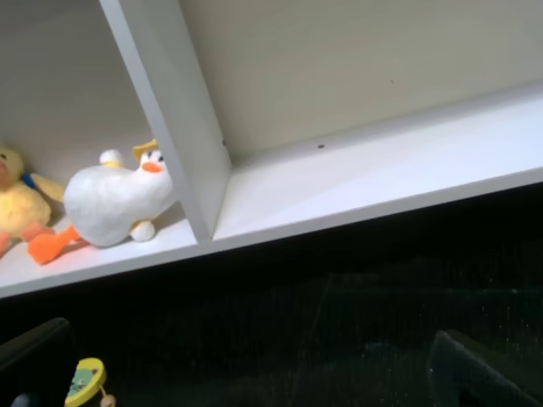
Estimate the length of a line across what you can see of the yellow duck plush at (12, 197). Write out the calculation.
Actual size ~ 11.3 cm
Edges: (2, 255), (20, 158)
Size in the image = sqrt((20 - 2)**2 + (255 - 158)**2) = 99 px
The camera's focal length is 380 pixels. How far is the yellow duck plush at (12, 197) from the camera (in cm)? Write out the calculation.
Distance from the camera = focal length * actual size / size in the image = 380 * 11.3 / 99 = 43.4 cm
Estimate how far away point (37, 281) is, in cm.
35.0
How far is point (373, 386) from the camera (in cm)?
26.1
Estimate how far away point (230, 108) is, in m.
0.47
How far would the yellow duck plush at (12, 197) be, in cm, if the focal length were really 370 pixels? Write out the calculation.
Distance from the camera = focal length * actual size / size in the image = 370 * 11.3 / 99 = 42.2 cm
